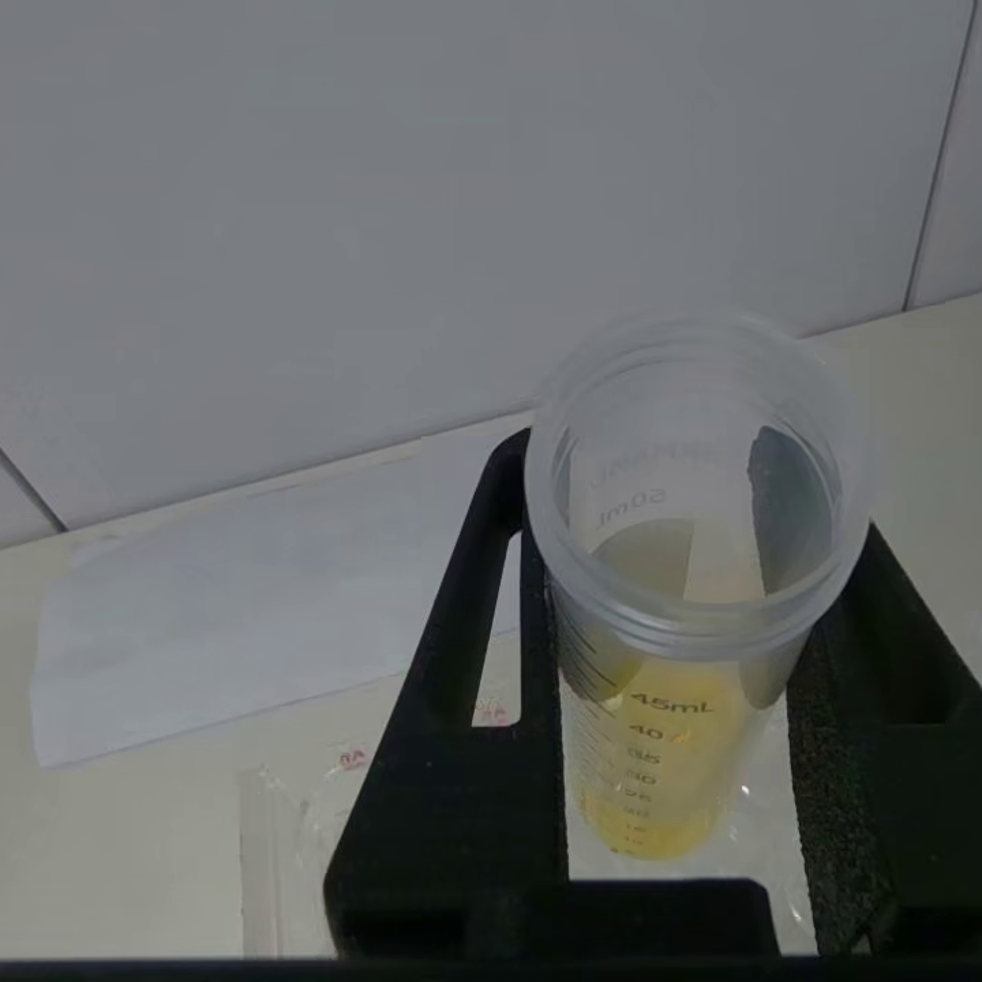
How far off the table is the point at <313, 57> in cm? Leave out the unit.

16.6

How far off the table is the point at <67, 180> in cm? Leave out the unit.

14.5

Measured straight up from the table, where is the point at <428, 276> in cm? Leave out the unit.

7.9

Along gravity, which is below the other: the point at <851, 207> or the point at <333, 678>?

point at <333, 678>

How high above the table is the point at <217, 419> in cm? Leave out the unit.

3.6

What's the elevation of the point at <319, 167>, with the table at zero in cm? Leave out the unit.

13.1

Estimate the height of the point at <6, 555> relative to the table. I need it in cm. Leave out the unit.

0.0

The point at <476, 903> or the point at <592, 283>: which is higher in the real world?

point at <476, 903>

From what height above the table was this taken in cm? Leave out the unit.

27.8

